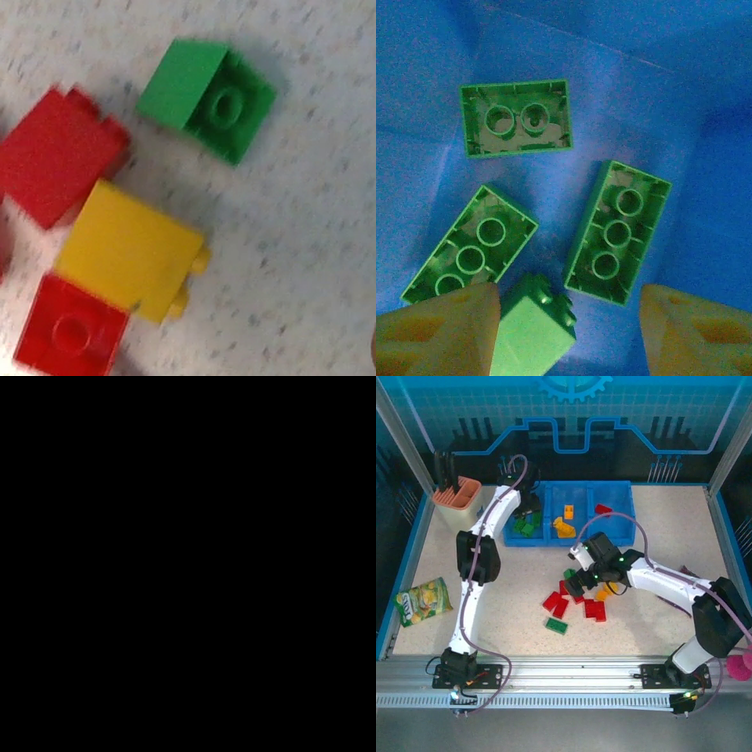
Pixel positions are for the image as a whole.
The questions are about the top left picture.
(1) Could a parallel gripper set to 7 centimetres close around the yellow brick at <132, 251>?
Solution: Yep.
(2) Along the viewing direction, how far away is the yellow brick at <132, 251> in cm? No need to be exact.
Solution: About 16 centimetres.
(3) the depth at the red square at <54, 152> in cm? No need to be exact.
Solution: About 16 centimetres.
